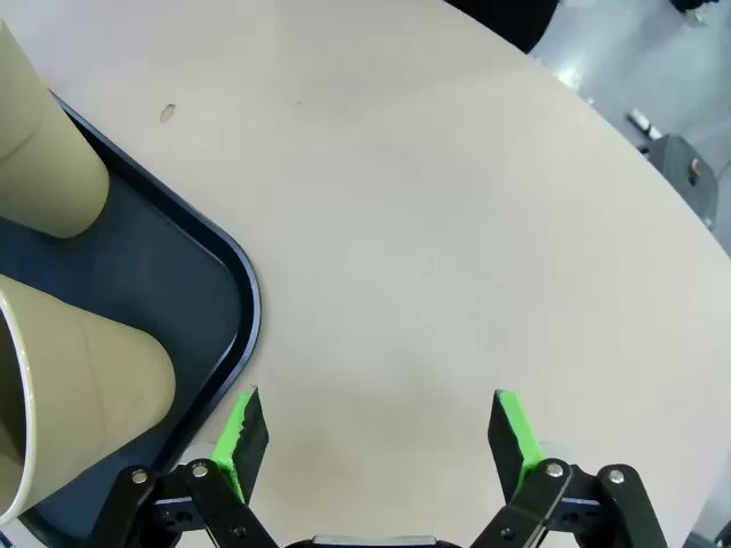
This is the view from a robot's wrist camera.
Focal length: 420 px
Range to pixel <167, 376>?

Around 23.0 cm.

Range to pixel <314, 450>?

Around 23.3 cm.

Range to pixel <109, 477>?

Around 22.8 cm.

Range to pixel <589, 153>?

Around 26.8 cm.

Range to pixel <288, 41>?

Around 28.9 cm.

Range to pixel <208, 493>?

Around 8.8 cm.

